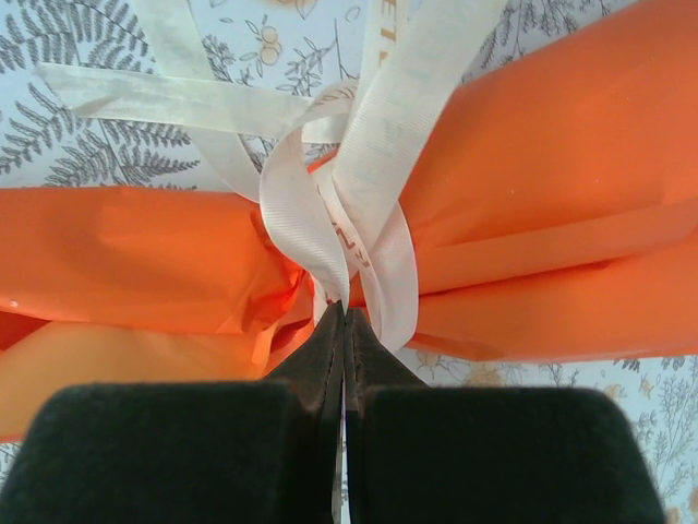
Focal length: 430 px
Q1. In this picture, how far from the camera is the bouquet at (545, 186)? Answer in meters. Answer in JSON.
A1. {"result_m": 0.187}

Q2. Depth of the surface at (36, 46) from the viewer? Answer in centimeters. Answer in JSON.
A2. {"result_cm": 18.7}

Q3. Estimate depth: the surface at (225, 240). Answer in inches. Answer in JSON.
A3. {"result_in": 6.5}

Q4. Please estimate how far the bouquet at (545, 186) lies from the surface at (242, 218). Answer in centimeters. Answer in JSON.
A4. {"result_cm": 13.1}

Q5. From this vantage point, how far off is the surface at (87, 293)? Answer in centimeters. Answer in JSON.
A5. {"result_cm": 13.6}

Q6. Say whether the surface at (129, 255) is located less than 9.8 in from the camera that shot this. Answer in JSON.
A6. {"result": true}

